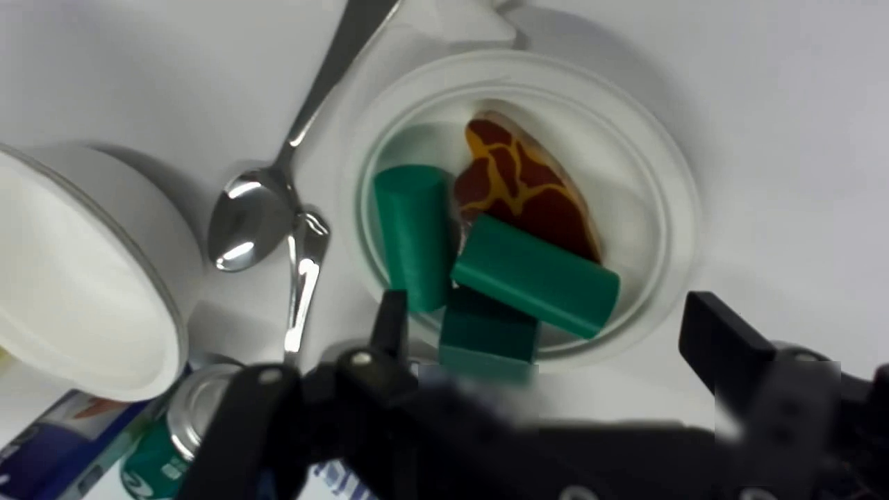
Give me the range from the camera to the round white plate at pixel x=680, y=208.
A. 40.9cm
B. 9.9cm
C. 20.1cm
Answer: C
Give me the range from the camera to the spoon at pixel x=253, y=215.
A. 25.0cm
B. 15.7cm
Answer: A
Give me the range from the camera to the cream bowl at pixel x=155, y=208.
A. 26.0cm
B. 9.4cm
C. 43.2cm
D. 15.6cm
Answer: A
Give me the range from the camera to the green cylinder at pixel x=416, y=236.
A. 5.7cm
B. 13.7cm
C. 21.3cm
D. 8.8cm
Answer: C
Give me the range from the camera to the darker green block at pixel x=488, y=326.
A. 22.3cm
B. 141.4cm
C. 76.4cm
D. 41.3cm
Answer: A
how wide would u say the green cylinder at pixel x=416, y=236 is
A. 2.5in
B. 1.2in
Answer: B
